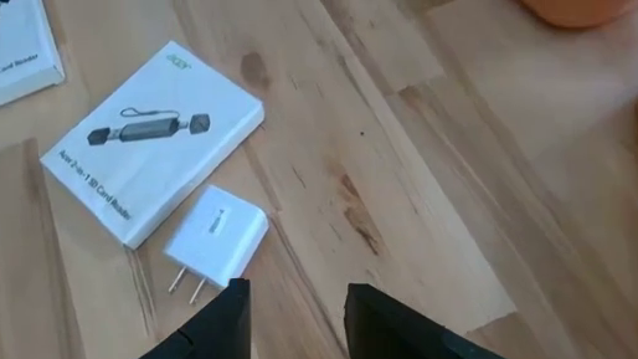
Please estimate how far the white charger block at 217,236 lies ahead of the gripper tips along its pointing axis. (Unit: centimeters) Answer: 9.6 cm.
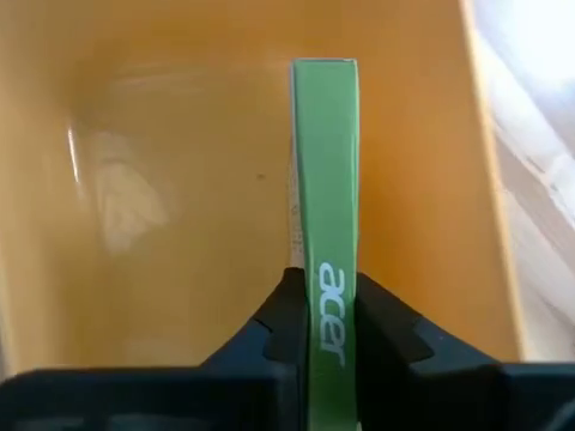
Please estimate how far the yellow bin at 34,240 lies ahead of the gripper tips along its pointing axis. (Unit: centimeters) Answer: 1.9 cm.
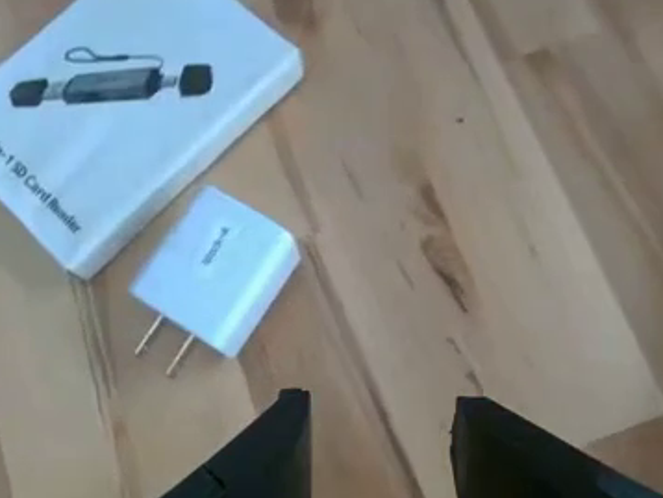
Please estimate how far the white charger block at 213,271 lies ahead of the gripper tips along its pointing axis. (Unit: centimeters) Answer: 8.8 cm.
